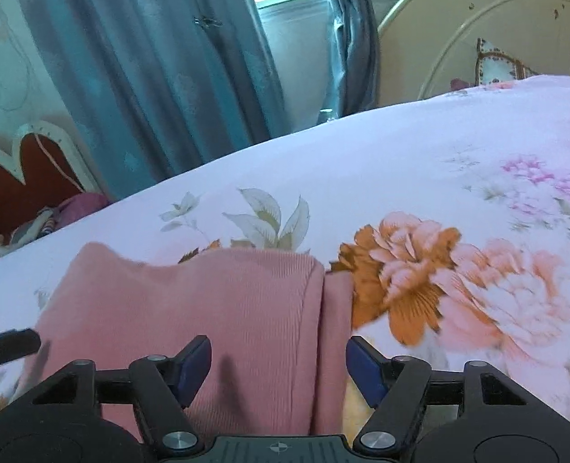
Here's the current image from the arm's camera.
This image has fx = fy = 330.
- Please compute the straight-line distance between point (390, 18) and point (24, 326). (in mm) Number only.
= 1264
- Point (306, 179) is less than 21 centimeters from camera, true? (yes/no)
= No.
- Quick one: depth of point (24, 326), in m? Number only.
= 0.290
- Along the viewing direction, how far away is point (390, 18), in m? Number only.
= 0.961
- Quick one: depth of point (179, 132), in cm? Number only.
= 121.1
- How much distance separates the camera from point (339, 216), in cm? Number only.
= 28.1
